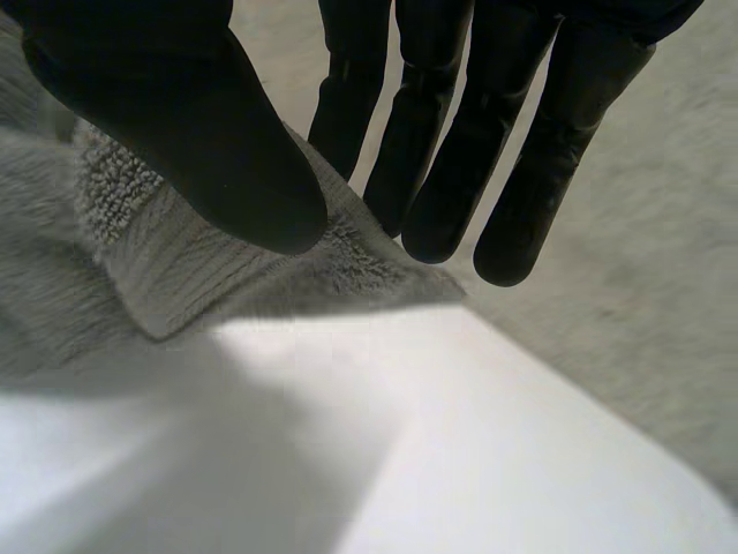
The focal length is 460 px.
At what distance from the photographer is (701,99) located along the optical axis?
1.733 ft

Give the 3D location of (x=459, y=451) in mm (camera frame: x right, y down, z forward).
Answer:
(69, 130, 330)

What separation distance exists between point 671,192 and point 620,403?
28.3cm

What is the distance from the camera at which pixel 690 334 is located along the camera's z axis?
1.869 feet

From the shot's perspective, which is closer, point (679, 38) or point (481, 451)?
point (481, 451)

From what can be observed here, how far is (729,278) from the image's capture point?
0.547m

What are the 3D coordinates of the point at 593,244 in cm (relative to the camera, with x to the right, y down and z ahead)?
(29.9, -3.8, 59.2)

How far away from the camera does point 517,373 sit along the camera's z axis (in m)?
0.539

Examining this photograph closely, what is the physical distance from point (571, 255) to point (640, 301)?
0.103 metres

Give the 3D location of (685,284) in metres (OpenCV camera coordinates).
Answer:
(0.401, 0.014, 0.563)

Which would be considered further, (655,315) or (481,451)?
(655,315)

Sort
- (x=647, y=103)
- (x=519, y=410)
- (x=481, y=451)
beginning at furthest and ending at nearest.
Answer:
(x=647, y=103)
(x=519, y=410)
(x=481, y=451)

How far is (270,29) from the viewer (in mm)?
696

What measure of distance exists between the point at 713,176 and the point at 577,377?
0.988 ft

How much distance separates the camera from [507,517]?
290 millimetres

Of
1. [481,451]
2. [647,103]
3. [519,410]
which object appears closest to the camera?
[481,451]

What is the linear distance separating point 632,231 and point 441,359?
1.080 ft

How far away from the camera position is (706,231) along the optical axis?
0.547m

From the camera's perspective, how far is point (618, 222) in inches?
22.74

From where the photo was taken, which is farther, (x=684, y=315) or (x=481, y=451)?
(x=684, y=315)

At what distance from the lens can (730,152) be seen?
0.527 metres

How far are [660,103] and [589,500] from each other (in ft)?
1.515

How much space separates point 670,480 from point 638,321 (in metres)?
0.189
